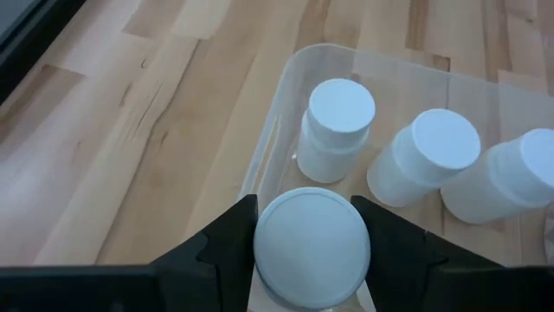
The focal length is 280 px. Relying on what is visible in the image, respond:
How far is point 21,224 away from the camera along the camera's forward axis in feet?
0.64

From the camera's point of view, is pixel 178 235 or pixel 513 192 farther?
pixel 178 235

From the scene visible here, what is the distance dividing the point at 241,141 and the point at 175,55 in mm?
109

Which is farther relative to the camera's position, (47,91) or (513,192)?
(47,91)

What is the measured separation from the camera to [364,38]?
27.2 centimetres

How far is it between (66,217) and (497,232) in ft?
1.03

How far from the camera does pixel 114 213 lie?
0.20 meters

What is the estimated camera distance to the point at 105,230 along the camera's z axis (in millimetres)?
196

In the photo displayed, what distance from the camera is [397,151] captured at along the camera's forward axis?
0.17 m

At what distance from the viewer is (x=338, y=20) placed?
0.924 feet

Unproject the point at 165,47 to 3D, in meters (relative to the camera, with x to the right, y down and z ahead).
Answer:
(-0.106, -0.104, 0.261)

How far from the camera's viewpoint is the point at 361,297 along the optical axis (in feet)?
0.61

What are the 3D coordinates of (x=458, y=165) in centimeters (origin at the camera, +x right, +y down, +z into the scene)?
(9.2, 0.3, 14.3)

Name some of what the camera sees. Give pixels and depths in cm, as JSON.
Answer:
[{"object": "cap", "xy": [299, 217], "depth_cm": 8.9}]

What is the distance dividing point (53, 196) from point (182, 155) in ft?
0.32

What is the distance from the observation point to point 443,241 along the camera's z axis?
0.226ft

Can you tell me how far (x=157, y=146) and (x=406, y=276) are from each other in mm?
204

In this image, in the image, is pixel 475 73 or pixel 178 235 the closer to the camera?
pixel 178 235
